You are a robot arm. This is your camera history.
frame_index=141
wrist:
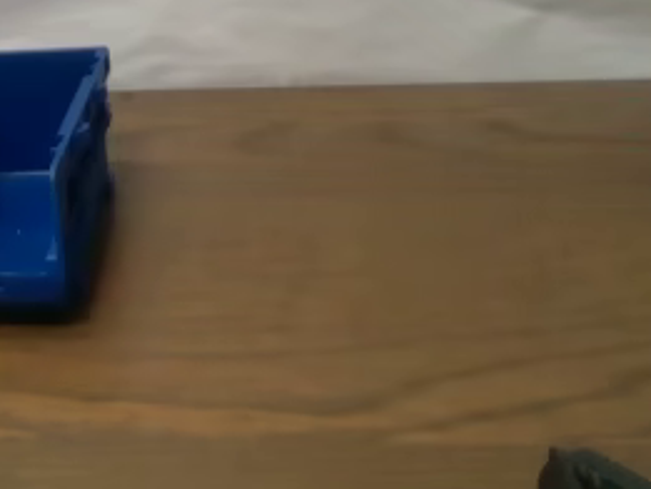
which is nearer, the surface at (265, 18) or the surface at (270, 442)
surface at (270, 442)
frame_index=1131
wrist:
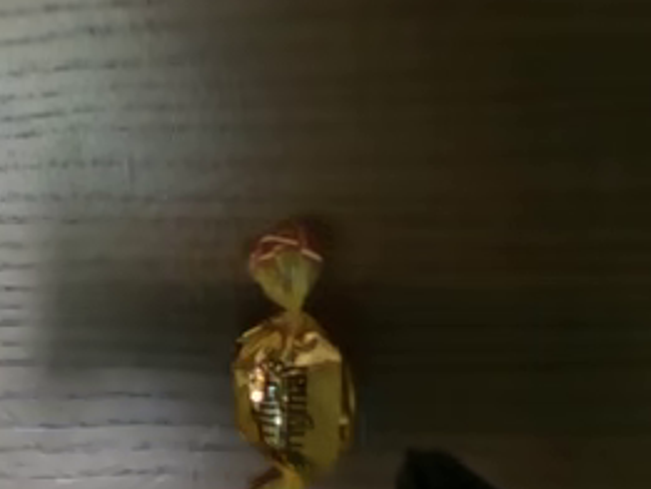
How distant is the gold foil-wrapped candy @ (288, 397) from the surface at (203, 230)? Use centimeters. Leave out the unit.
3.1
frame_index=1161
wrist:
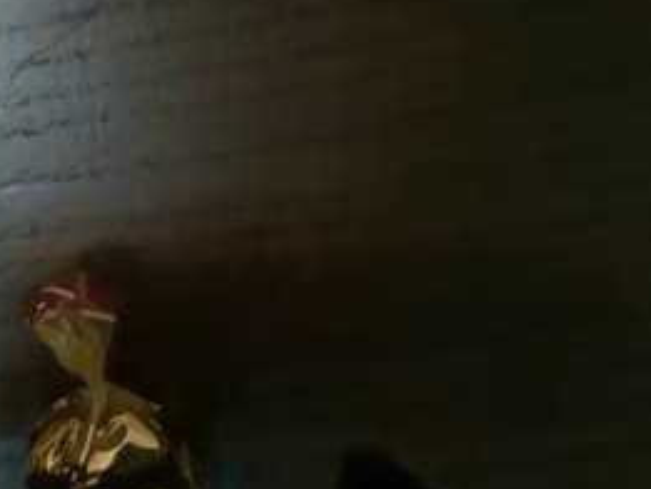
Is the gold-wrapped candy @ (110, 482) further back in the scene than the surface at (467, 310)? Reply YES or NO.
NO.
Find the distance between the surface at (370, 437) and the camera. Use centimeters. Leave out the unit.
11.6
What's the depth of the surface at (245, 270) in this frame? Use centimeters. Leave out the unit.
10.5
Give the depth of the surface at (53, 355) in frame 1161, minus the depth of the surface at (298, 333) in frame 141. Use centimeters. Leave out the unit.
-27.1
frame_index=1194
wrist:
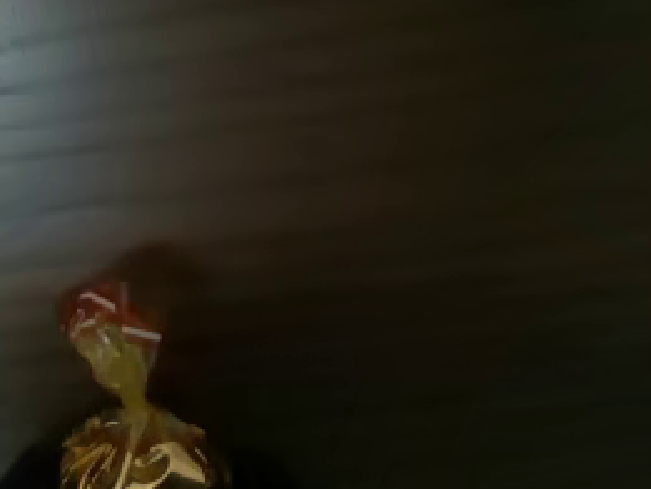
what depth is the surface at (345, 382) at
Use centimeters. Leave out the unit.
10.1
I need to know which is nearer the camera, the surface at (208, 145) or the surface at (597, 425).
surface at (208, 145)
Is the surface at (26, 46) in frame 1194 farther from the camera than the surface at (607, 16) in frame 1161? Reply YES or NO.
NO.
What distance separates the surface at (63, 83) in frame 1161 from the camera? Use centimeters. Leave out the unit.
9.4
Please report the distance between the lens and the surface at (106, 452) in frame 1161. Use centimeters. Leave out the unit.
9.2
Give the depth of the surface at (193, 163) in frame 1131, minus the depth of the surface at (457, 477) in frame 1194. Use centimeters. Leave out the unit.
2.8
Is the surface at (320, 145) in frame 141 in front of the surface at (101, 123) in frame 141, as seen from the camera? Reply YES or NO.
NO.
